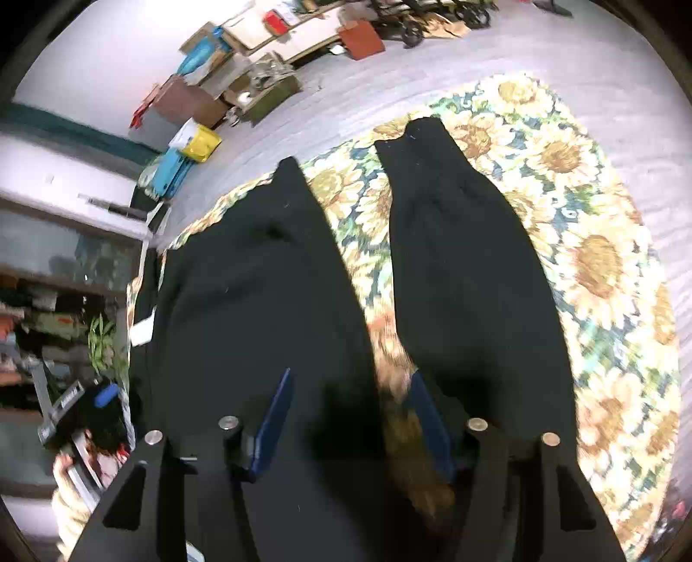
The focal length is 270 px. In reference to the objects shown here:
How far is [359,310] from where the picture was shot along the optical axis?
20.5 centimetres

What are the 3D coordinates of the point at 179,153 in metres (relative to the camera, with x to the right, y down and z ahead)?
(-1.261, -1.091, 1.521)

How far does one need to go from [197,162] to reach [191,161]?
56 millimetres

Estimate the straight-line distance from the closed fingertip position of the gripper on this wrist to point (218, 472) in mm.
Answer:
84

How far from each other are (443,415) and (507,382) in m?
0.08

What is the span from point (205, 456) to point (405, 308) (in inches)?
6.10

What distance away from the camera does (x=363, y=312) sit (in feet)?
0.67

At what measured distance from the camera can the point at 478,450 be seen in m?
0.06

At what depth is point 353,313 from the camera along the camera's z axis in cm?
20.5

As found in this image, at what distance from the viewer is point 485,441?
0.06 m

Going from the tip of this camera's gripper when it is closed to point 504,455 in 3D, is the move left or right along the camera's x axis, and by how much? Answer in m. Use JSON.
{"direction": "right", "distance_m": 0.044}

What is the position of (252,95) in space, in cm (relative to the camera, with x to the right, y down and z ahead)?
(-65.3, -141.7, 139.6)

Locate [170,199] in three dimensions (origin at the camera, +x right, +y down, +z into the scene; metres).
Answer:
(-1.508, -0.843, 1.827)

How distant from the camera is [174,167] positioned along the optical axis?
5.153 ft

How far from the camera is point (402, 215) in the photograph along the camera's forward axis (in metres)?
0.21

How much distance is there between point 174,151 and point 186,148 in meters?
0.15

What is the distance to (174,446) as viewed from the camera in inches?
2.43

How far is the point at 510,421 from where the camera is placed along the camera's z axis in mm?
123
